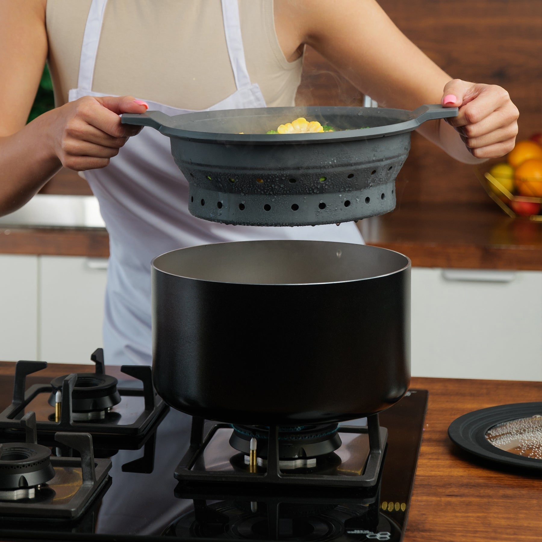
distance from camera to the gas burner near (284, 455) - 109.7 centimeters
distance from camera to the black cooking pot - 103.9 centimeters
distance from camera to the gray silicone colander - 100.6 centimeters
distance from camera to the yellow corn near (300, 127) - 110.3 centimeters
distance from camera to the burner cap near (289, 440) - 110.1 centimeters
distance from camera to pixel (305, 178) - 101.8 centimeters
